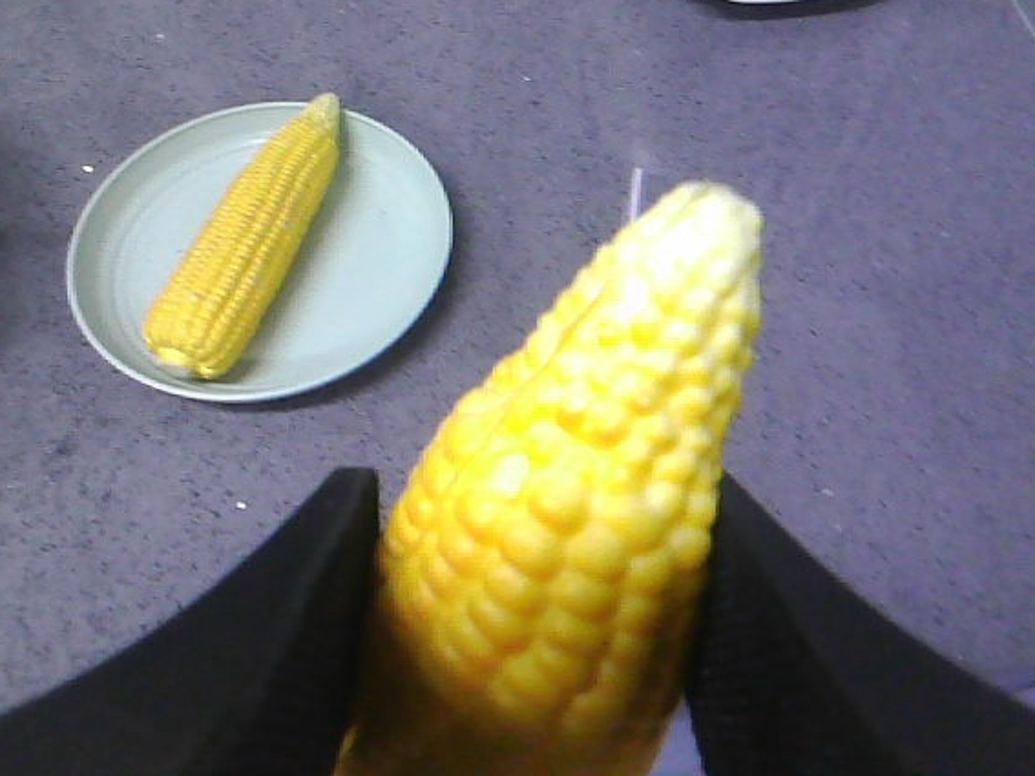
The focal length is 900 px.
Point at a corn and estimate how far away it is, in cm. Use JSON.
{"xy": [546, 537], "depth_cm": 9.6}
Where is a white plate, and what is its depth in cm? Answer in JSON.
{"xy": [376, 247], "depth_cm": 49.8}
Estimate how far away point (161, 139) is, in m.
0.507
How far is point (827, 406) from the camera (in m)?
0.454
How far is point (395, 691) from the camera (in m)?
0.090
